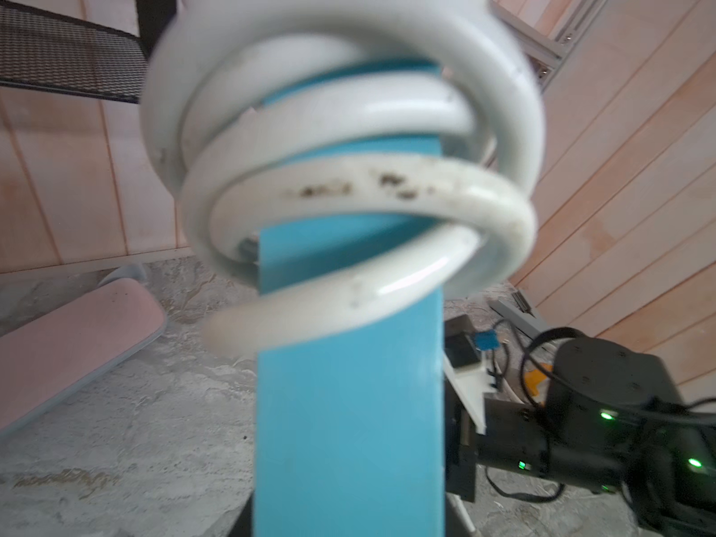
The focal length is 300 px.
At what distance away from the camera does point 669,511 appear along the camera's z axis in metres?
0.210

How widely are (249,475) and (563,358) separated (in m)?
0.300

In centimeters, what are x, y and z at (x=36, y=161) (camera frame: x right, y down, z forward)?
(-30.2, -9.4, 27.1)

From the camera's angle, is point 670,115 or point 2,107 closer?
point 2,107

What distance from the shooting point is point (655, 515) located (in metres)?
0.218

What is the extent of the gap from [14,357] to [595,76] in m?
0.941

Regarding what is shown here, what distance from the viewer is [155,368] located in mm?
320

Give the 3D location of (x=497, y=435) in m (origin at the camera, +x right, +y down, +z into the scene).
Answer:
(0.118, 0.132, 0.256)

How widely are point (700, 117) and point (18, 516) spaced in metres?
0.982

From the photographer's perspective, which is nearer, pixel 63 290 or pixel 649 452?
pixel 649 452

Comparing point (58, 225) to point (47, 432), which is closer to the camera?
point (47, 432)

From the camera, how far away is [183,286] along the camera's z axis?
1.303 ft

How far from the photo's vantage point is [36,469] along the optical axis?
23.6 cm

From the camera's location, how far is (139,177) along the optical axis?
0.340 meters

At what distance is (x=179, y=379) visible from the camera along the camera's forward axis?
32.2cm

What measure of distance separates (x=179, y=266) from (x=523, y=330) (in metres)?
0.629

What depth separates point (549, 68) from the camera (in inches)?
25.51

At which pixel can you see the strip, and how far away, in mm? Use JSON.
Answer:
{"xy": [348, 395], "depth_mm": 57}
